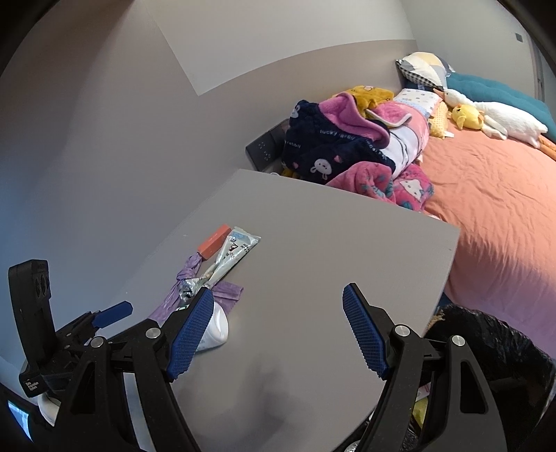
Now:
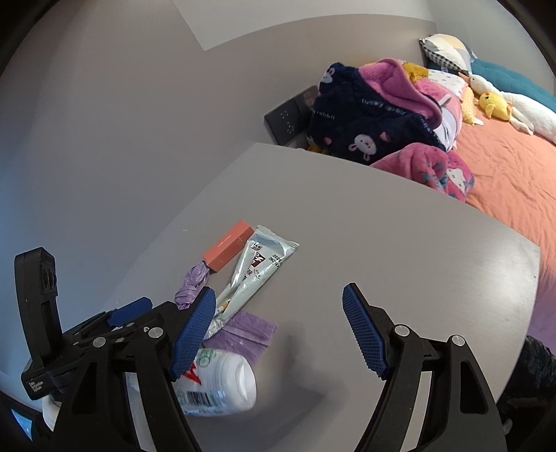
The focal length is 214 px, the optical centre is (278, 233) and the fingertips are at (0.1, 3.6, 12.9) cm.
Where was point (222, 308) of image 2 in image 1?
[208, 276]
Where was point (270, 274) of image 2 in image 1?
[242, 256]
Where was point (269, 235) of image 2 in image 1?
[242, 232]
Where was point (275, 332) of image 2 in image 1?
[242, 291]
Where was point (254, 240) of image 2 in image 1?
[231, 236]
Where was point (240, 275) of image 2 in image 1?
[221, 257]
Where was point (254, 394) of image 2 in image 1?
[228, 337]
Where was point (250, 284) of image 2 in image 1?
[227, 261]
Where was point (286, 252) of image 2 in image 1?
[252, 242]
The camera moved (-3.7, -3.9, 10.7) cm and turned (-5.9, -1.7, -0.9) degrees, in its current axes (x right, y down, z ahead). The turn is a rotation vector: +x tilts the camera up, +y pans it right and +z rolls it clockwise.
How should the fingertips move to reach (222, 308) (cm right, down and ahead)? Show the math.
In image 1: (208, 276)
Lens distortion: small
Corrected for the turn = (208, 276) rotated by (5.9, 1.7, 0.9) degrees = (215, 252)
Parallax in y = 252 - 308 = -56 px
Pixels from centre = 252 - 233 = 19 px
Depth = (focal length · move down - pixels from centre · move ahead) / parallax = (214 · (-3.9) - 19 · 10.7) / (-56) = (-834.6 - 203.3) / (-56) = -1037.9 / (-56) = 18.5 cm
Right of the camera ≈ -5.3 cm
Down from the camera ≈ 6.9 cm
From the fingertips = (right, down, depth) - fingertips = (-5.3, 6.9, 18.5) - (0.1, 3.6, 12.9) = (-5.4, 3.3, 5.6) cm
Is that point where the fingertips would close? no
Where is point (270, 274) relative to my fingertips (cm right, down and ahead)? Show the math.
In image 1: (242, 256)
Lens distortion: small
Corrected for the turn = (242, 256) rotated by (5.9, 1.7, 0.9) degrees = (249, 233)
Parallax in y = 233 - 274 = -41 px
Pixels from centre = 233 - 233 = 0 px
Depth = (focal length · move down - pixels from centre · move ahead) / parallax = (214 · (-3.9) - 0 · 10.7) / (-41) = (-834.6 - 0) / (-41) = -834.6 / (-41) = 20.4 cm
Right of the camera = (x - centre x) · depth / focal length = (270 - 278) · 20.4 / 214 = -0.8 cm
Down from the camera = (y - centre y) · depth / focal length = (274 - 233) · 20.4 / 214 = 3.9 cm
From the fingertips = (right, down, depth) - fingertips = (-0.8, 3.9, 20.4) - (0.1, 3.6, 12.9) = (-0.9, 0.3, 7.5) cm
Is that point where the fingertips would close? no
